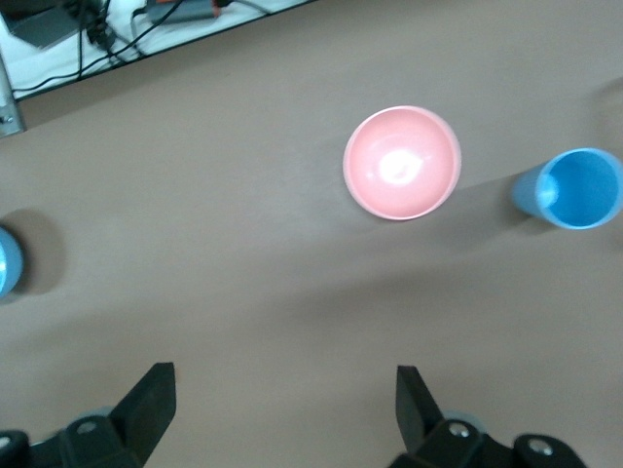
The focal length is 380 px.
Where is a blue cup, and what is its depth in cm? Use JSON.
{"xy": [574, 190], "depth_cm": 45.2}
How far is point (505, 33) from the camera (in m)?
0.483
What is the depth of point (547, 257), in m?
0.499
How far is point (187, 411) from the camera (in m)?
0.578
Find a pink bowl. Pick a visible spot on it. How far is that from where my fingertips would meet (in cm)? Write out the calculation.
Where the fingertips would meet: at (289, 372), depth ~ 16.4 cm
Pink bowl: at (403, 151), depth ~ 49.6 cm
Forward = object depth - fingertip depth = 49.6 - 16.4 = 33.2 cm
Right of the fingertips ~ 12.9 cm
Down from the fingertips ~ -17.0 cm
Distance = sqrt(forward**2 + right**2 + down**2) = sqrt(33.2**2 + 12.9**2 + (-17.0)**2) = 39.5 cm
